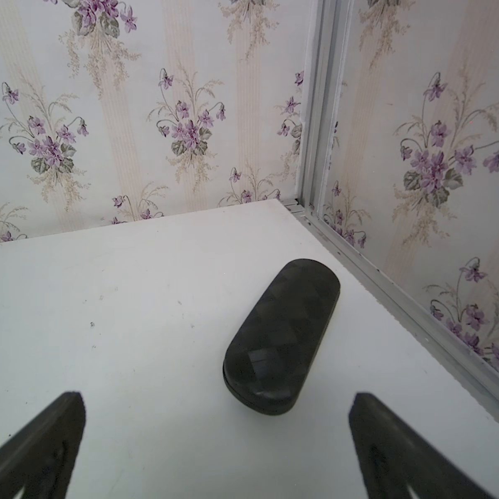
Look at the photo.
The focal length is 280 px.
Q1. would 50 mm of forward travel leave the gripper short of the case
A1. yep

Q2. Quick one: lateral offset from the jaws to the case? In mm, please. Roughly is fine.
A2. right 56 mm

